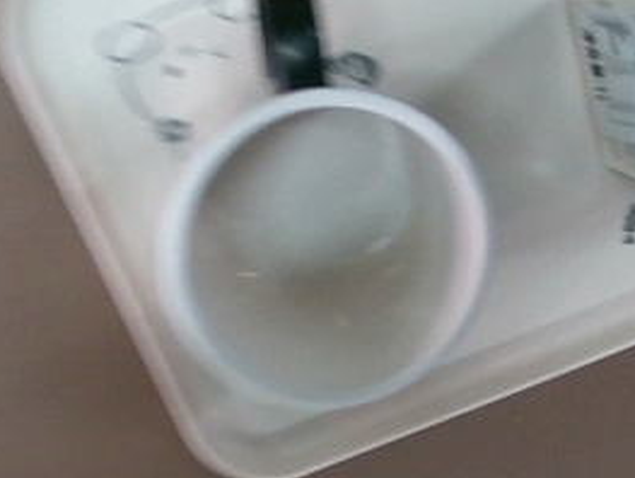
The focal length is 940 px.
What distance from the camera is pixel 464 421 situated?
39.1 cm

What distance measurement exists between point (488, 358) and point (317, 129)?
0.119 metres

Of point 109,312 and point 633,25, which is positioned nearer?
point 633,25

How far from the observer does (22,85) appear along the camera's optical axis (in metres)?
0.328

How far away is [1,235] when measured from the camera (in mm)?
343

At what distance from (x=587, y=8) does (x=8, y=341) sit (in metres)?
0.244

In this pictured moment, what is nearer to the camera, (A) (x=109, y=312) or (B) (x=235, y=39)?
(B) (x=235, y=39)

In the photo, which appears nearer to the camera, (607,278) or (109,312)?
(109,312)

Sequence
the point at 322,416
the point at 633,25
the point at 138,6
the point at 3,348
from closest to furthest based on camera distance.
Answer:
the point at 633,25, the point at 138,6, the point at 3,348, the point at 322,416

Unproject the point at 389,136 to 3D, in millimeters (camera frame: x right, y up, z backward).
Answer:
(27, 38, -352)

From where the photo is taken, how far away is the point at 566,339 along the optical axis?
38.3cm

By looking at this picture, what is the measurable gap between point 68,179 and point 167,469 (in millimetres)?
124

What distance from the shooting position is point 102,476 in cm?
37.4

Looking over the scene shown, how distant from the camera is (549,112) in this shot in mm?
357

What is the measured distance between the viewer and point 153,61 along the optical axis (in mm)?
332

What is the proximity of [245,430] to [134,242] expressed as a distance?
0.292ft

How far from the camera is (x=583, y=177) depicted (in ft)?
1.204

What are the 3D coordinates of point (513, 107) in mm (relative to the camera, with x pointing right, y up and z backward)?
(74, 49, -355)

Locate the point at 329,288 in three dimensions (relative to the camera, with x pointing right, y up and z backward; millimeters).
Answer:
(5, -20, -362)

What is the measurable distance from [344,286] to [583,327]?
0.339 feet

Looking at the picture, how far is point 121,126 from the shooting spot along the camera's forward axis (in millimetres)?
336

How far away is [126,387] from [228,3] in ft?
0.494

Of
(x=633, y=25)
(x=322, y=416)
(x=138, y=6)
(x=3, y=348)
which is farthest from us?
(x=322, y=416)
